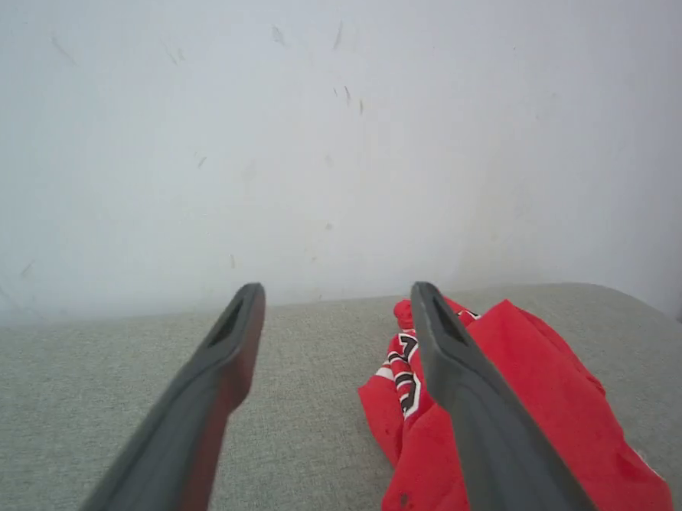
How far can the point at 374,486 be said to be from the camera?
0.754 feet

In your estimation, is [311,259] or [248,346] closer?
[248,346]

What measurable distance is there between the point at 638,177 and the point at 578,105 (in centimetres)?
19.4

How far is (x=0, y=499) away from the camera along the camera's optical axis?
20.5 cm

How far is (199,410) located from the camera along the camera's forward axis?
0.07m

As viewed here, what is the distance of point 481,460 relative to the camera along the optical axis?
66 mm

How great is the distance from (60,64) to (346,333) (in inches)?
14.87

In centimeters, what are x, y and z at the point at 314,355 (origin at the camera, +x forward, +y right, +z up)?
(34.5, -2.3, -9.0)

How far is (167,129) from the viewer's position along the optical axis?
0.40 m

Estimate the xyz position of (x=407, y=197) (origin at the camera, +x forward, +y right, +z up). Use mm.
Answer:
(505, 89, 77)

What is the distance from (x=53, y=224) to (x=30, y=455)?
275 mm

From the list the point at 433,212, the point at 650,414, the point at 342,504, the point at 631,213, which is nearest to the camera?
the point at 342,504

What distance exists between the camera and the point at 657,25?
1.548 ft

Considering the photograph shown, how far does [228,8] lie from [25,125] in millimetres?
233

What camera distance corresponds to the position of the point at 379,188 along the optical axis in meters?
0.49

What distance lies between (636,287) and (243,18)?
809 mm

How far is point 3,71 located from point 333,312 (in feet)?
1.30

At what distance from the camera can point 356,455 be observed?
24.9 cm

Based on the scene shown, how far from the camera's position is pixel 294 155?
1.458 feet

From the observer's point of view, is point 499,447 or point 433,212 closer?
point 499,447

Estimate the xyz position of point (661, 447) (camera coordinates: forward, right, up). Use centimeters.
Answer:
(27.2, 23.9, -14.4)

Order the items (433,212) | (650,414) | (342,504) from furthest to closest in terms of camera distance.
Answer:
(433,212) → (650,414) → (342,504)

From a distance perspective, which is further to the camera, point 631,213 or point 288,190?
point 631,213
